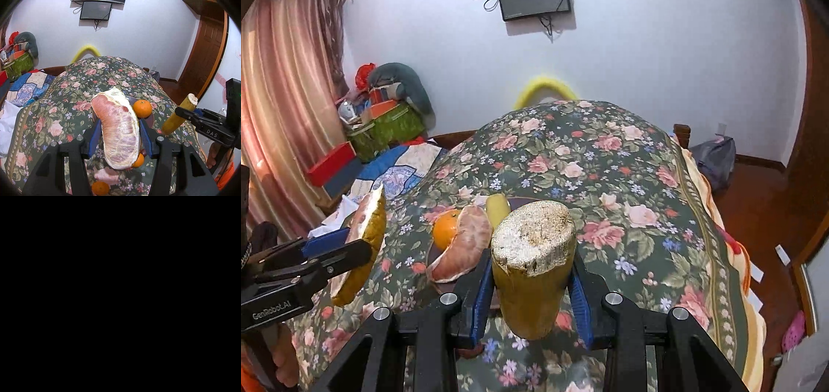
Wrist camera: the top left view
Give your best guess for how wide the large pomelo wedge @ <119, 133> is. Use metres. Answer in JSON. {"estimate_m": 0.047}
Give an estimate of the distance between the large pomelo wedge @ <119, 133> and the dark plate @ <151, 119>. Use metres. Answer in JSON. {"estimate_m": 0.205}
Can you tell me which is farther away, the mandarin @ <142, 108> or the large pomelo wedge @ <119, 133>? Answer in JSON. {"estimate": "mandarin"}
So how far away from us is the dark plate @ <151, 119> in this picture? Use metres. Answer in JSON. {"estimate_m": 0.281}
